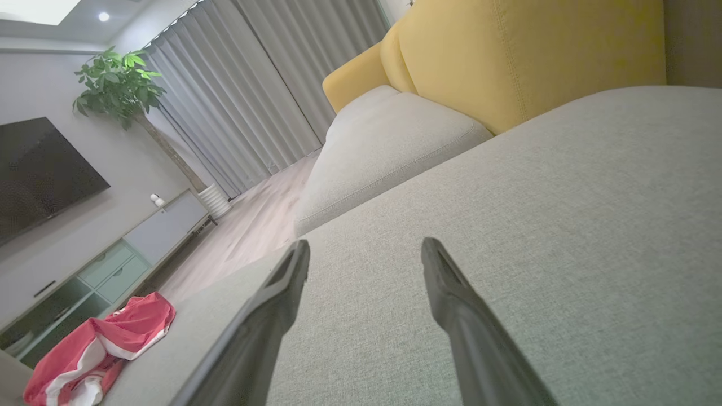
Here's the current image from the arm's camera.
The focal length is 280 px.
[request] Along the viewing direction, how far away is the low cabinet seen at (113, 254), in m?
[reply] 2.02 m.
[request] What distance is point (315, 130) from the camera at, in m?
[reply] 3.84 m.
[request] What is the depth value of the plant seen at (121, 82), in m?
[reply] 2.71 m.
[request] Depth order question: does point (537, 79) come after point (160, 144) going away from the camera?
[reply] No.
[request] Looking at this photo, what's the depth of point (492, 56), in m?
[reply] 0.54 m.
